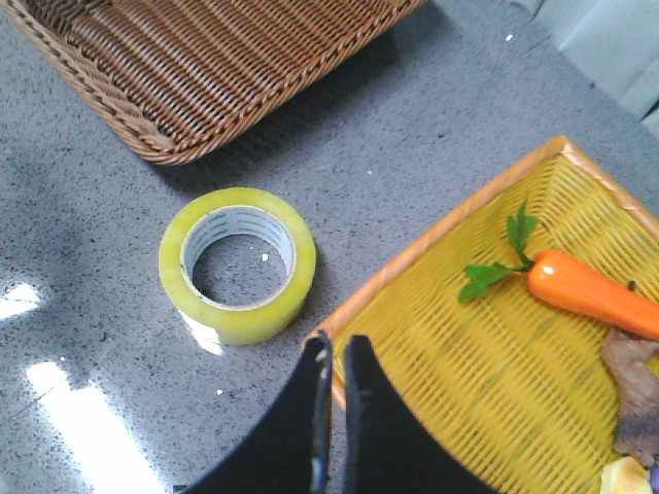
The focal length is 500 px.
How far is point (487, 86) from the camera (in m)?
0.52
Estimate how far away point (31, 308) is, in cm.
37.1
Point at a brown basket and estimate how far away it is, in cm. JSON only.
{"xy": [179, 74], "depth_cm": 45.2}
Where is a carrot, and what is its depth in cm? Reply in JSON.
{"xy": [559, 278], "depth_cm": 39.1}
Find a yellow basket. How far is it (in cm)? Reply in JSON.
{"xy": [501, 375], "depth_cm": 39.3}
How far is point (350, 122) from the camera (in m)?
0.48
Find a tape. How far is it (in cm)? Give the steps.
Pixel: (222, 213)
Endpoints: (175, 217), (301, 305)
Size in pixels = √((301 - 175)² + (305 - 217)²) = 154 px
Actual size ≈ 11.1 cm
Distance = focal length × actual size / size in pixels = 500 × 11.1 / 154 = 36.0 cm
